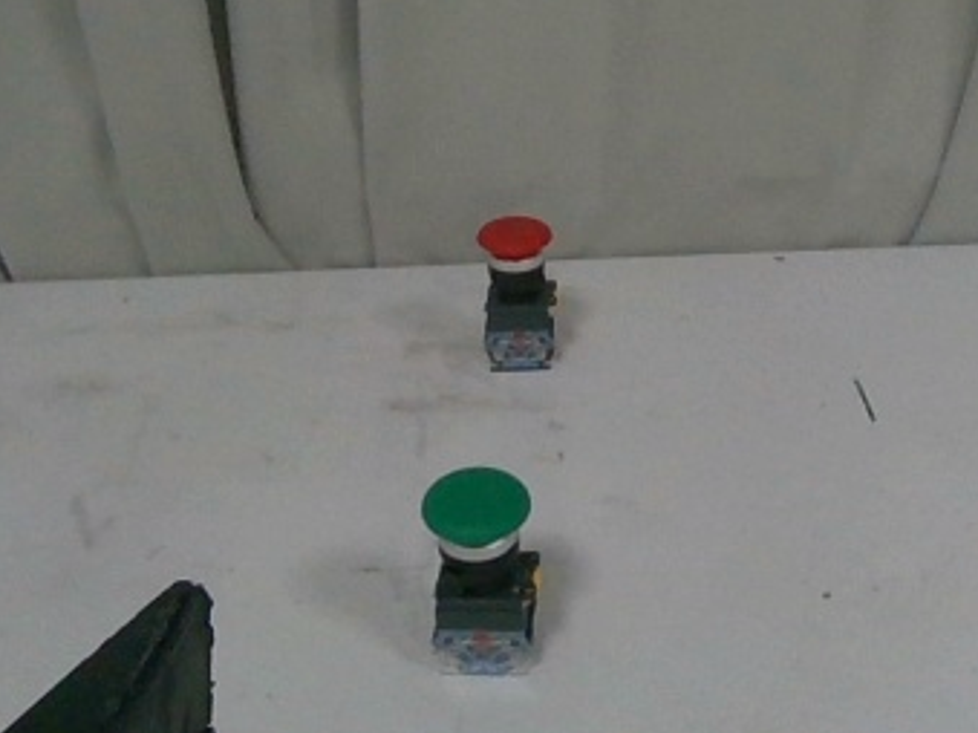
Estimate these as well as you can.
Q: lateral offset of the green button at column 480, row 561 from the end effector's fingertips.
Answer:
1.2in to the left or so.
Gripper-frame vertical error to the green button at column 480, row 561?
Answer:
Move 7.8in down.
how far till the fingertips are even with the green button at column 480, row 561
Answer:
8.9in from the fingertips.
